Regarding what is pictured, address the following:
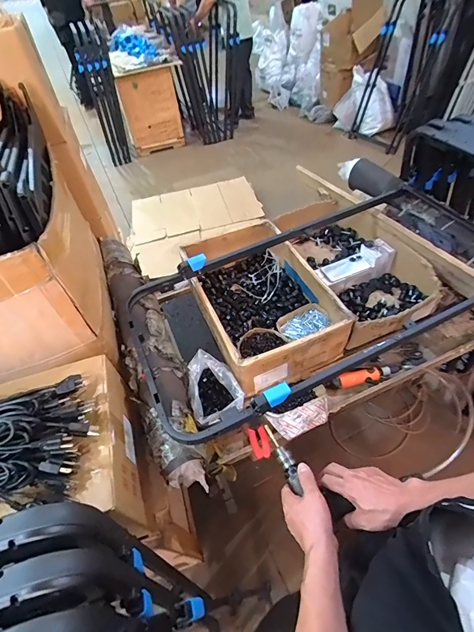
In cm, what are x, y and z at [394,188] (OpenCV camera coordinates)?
(57.2, -46.3, 122.1)

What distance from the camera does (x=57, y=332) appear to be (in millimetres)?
729

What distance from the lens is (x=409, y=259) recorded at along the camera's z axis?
110.2 cm

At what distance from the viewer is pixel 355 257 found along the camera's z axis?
1197 millimetres

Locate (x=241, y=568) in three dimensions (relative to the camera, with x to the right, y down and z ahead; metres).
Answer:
(0.015, 0.943, 1.251)

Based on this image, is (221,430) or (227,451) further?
(227,451)

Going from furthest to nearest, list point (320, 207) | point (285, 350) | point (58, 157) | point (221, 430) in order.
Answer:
point (320, 207), point (58, 157), point (285, 350), point (221, 430)

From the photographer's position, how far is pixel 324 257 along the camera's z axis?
1329 mm

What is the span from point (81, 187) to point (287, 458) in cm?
100.7

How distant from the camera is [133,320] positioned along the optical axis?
0.894 meters

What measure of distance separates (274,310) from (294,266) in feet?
0.555

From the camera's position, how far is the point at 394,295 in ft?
3.761

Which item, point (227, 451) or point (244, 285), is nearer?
point (227, 451)

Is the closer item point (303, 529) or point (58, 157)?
point (303, 529)

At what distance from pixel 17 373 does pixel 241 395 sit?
52.4 centimetres

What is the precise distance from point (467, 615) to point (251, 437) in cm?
63.5

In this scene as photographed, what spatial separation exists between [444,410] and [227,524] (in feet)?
3.609

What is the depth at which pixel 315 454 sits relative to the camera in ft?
4.954

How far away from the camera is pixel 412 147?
1238 millimetres

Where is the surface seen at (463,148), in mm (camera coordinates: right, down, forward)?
(704, -523, 1044)

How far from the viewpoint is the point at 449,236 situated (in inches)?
41.34

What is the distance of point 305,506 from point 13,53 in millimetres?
1185

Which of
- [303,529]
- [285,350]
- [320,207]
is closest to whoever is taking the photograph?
[303,529]
